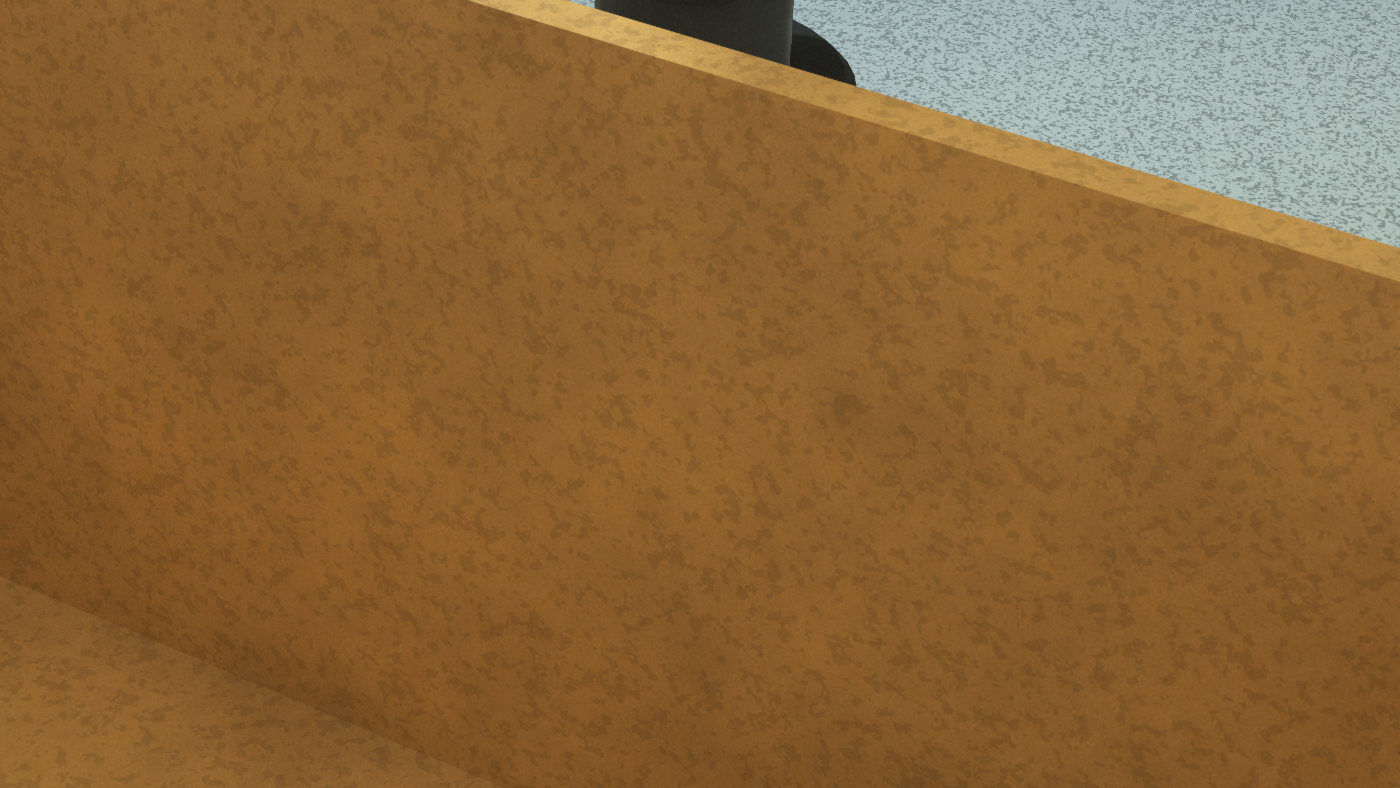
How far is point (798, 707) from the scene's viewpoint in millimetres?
661

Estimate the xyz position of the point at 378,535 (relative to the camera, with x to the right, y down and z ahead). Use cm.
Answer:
(-7.8, 3.4, 70.3)

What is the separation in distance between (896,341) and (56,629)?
0.283 m

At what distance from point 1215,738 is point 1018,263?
113 mm

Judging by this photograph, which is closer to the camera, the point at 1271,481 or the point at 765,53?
the point at 1271,481

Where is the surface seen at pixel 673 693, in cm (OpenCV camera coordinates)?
(-0.6, 7.0, 67.9)

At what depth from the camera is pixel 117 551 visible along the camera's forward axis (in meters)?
0.756

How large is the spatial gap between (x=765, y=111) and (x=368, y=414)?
0.149 metres

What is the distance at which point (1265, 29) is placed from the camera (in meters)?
1.089

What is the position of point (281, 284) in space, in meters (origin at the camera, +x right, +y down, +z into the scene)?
(-0.098, -0.026, 0.676)

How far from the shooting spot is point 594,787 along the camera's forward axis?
27.94 inches

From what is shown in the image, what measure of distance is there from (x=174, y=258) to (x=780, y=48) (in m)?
0.311

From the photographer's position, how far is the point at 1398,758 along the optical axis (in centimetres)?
58.4

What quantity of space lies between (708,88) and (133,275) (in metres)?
0.182

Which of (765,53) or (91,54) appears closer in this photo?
(91,54)

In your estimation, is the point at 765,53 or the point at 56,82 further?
the point at 765,53

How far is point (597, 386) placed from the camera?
643mm

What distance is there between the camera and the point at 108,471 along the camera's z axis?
74.2cm

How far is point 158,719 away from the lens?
0.742 metres

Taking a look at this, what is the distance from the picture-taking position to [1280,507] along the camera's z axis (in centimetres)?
56.8

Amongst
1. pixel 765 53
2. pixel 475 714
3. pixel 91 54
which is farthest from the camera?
pixel 765 53

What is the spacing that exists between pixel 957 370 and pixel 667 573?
0.103 metres

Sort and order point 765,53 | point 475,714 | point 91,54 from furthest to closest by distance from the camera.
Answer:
1. point 765,53
2. point 475,714
3. point 91,54
